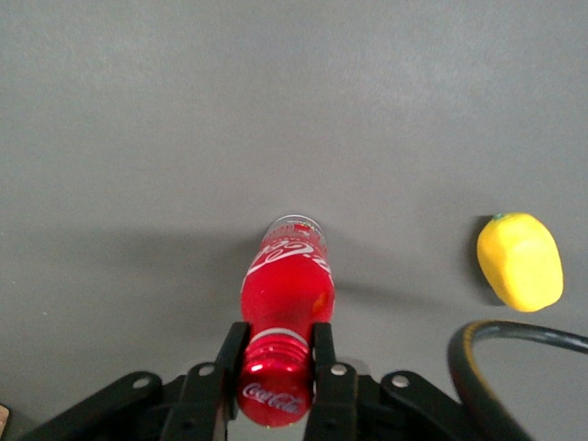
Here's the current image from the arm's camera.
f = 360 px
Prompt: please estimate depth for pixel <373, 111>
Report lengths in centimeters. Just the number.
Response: 28.1

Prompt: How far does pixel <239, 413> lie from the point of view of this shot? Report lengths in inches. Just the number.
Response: 13.0

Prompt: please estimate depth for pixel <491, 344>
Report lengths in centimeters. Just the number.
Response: 31.7

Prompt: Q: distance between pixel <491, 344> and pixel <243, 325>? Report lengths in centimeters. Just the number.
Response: 27.0

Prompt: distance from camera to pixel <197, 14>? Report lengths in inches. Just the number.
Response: 10.6

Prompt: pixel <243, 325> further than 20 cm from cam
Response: no

